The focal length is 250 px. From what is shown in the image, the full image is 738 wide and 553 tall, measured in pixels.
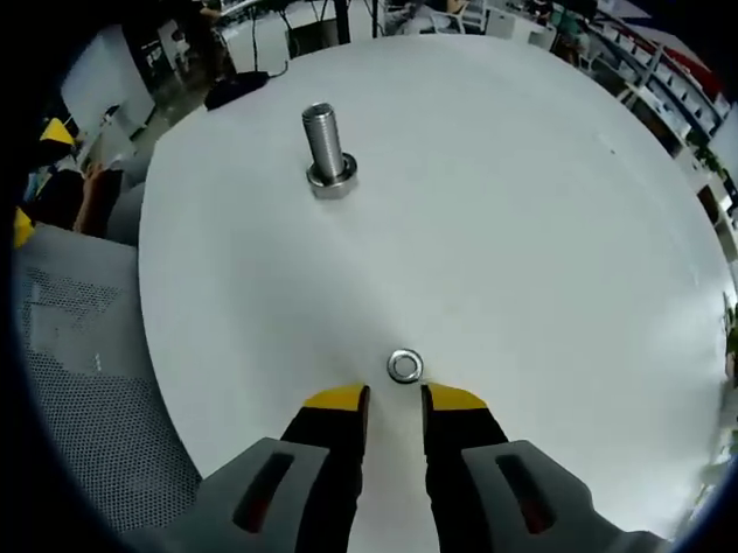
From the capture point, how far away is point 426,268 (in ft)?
0.47

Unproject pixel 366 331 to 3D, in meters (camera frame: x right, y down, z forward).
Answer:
(-0.002, 0.031, 0.134)

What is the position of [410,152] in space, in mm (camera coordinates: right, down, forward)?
(33, -102, 182)

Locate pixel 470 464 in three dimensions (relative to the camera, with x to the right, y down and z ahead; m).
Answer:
(0.027, 0.052, 0.049)

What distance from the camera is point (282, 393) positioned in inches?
4.87

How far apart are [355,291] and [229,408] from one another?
11.2cm

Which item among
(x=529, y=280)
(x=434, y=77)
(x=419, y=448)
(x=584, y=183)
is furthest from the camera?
(x=434, y=77)

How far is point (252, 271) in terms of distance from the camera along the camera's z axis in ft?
0.50

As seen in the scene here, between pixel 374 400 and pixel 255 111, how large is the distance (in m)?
0.33

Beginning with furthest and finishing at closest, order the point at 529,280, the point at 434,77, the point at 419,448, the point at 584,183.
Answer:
the point at 434,77 > the point at 584,183 > the point at 529,280 > the point at 419,448

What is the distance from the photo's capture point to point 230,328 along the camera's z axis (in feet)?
0.46

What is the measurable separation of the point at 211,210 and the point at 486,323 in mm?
227

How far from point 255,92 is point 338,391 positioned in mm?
398

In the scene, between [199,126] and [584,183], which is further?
[199,126]

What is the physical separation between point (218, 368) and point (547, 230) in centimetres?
25.0

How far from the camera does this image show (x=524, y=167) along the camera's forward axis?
0.566 ft

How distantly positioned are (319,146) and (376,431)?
16.5 centimetres

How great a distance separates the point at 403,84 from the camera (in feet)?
0.76

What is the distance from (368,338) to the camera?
13.2 centimetres

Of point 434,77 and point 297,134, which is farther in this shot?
point 434,77

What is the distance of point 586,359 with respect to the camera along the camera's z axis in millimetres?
112

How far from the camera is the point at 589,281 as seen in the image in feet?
0.43

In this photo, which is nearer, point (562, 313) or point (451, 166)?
point (562, 313)
